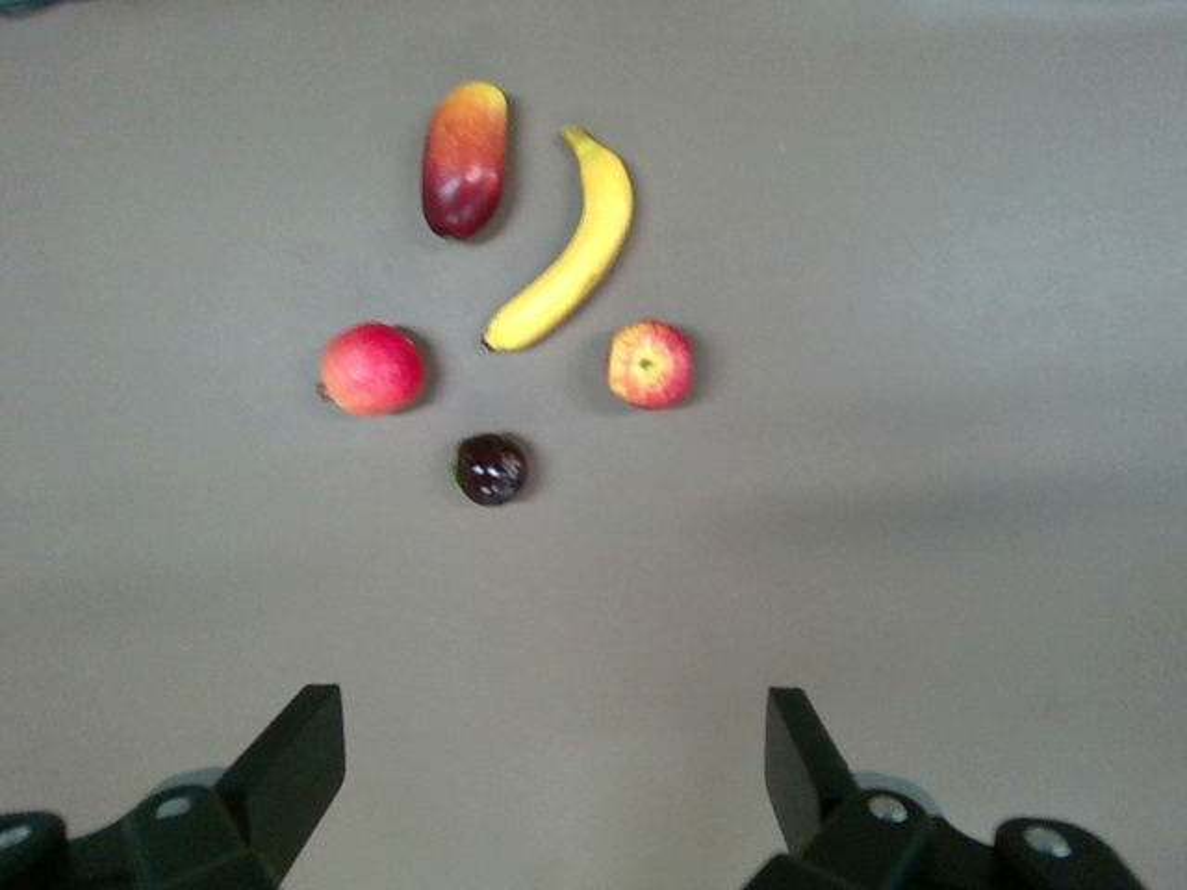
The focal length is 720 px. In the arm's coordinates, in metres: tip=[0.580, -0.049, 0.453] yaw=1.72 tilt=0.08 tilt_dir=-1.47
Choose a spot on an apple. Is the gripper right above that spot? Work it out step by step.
Apple: pixel (650, 369)
Where the gripper would land: (632, 479)
Gap right in the picture ≈ 0.017 m
Gap up in the picture ≈ 0.092 m
Picture right, in the arm's axes = (cos(yaw), sin(yaw)) = (cos(1.72), sin(1.72)) = (-0.149, 0.989)
Picture up, in the arm's axes = (-sin(yaw), cos(yaw)) = (-0.989, -0.149)
Move = gap right · picture right + gap up · picture up = 0.017 · (-0.149, 0.989) + 0.092 · (-0.989, -0.149) = (-0.094, 0.003) m
Target = tip + move = (0.580, -0.049) + (-0.094, 0.003) = (0.486, -0.046) m
Length of the move = √((-0.094)² + 0.003²) = 0.094 m
Lined up (within 0.02 m)? 0.094 ≥ 0.02, so no
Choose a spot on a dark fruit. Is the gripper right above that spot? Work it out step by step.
Dark fruit: pixel (492, 464)
Where the gripper would land: (632, 479)
Gap right in the picture ≈ -0.110 m
Gap up in the picture ≈ 0.020 m
Picture right, in the arm's axes = (cos(yaw), sin(yaw)) = (cos(1.72), sin(1.72)) = (-0.149, 0.989)
Picture up, in the arm's axes = (-sin(yaw), cos(yaw)) = (-0.989, -0.149)
Move = gap right · picture right + gap up · picture up = -0.110 · (-0.149, 0.989) + 0.020 · (-0.989, -0.149) = (-0.003, -0.112) m
Target = tip + move = (0.580, -0.049) + (-0.003, -0.112) = (0.577, -0.161) m
Length of the move = √((-0.003)² + (-0.112)²) = 0.112 m
Lined up (within 0.02 m)? 0.112 ≥ 0.02, so no
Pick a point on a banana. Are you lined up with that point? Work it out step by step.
Banana: pixel (533, 314)
Where the gripper would land: (632, 479)
Gap right in the picture ≈ -0.075 m
Gap up in the picture ≈ 0.139 m
Picture right, in the arm's axes = (cos(yaw), sin(yaw)) = (cos(1.72), sin(1.72)) = (-0.149, 0.989)
Picture up, in the arm's axes = (-sin(yaw), cos(yaw)) = (-0.989, -0.149)
Move = gap right · picture right + gap up · picture up = -0.075 · (-0.149, 0.989) + 0.139 · (-0.989, -0.149) = (-0.126, -0.095) m
Target = tip + move = (0.580, -0.049) + (-0.126, -0.095) = (0.454, -0.144) m
Length of the move = √((-0.126)² + (-0.095)²) = 0.158 m
Lined up (within 0.02 m)? 0.158 ≥ 0.02, so no
